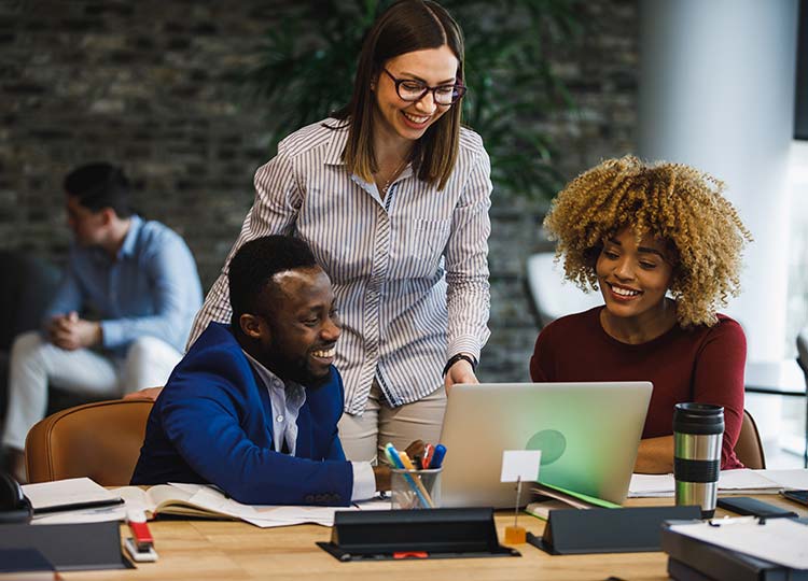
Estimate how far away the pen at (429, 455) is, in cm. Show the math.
Edge pixels: (429, 443), (427, 469)
True span across the view ~ 4.3 cm
Span in the image = sqrt((429 - 427)**2 + (469 - 443)**2) = 26 px
Focal length ~ 2010 px
Depth = focal length * true span / span in the image = 2010 * 4.3 / 26 = 332.4 cm
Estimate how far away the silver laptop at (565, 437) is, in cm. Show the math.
Edge pixels: (440, 440), (641, 437)
True span across the view ~ 33.2 cm
Span in the image = sqrt((641 - 440)**2 + (440 - 437)**2) = 201 px
Depth = focal length * true span / span in the image = 2010 * 33.2 / 201 = 332.0 cm
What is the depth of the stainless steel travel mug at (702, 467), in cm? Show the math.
Edge pixels: (703, 404), (703, 516)
True span across the view ~ 18.7 cm
Span in the image = 516 - 404 = 112 px
Depth = focal length * true span / span in the image = 2010 * 18.7 / 112 = 335.6 cm
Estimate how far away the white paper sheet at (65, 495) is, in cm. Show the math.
Edge pixels: (30, 504), (118, 494)
True span across the view ~ 14.7 cm
Span in the image = sqrt((118 - 30)**2 + (504 - 494)**2) = 89 px
Depth = focal length * true span / span in the image = 2010 * 14.7 / 89 = 332.0 cm
